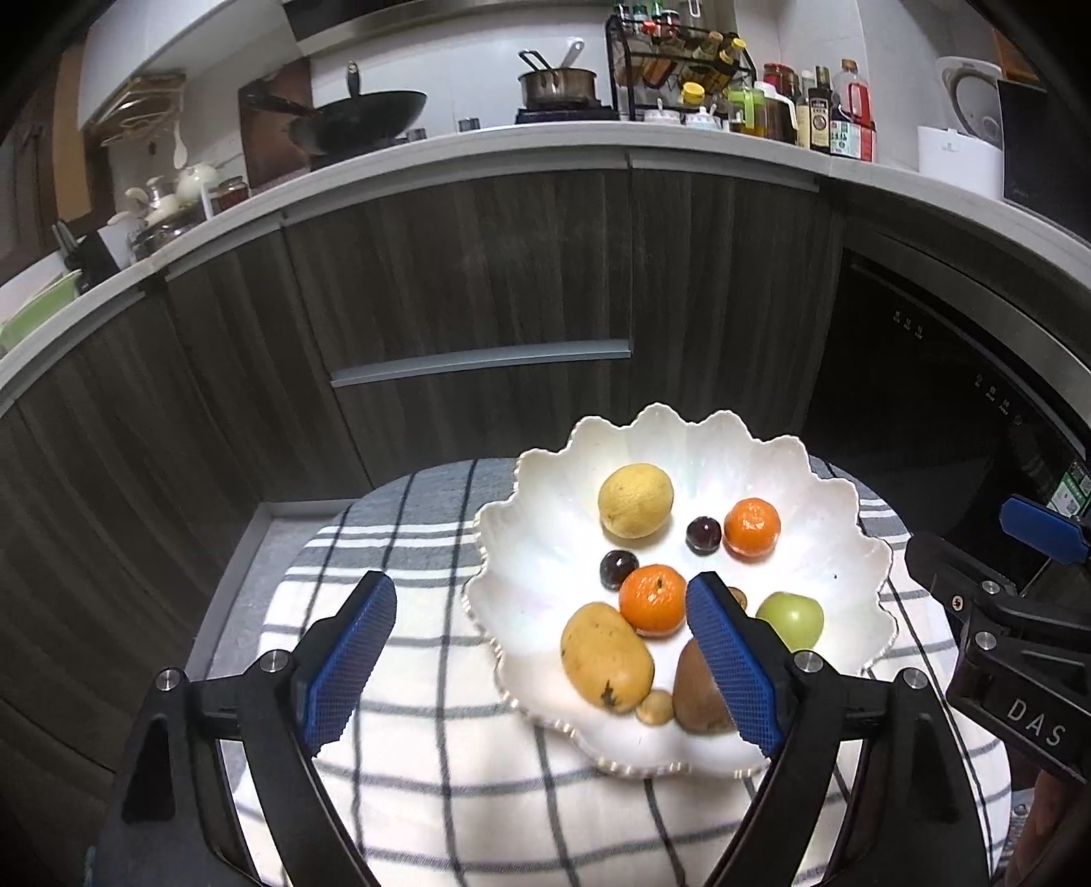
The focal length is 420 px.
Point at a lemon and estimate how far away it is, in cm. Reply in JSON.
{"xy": [636, 501], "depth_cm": 29.0}
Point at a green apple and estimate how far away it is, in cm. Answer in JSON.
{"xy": [794, 617], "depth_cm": 20.9}
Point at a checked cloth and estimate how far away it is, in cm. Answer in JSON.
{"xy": [422, 654], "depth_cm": 26.8}
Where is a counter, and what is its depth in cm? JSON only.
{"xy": [478, 147], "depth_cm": 48.3}
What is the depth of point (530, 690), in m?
0.202
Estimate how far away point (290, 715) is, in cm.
5.6
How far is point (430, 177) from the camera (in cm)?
52.7
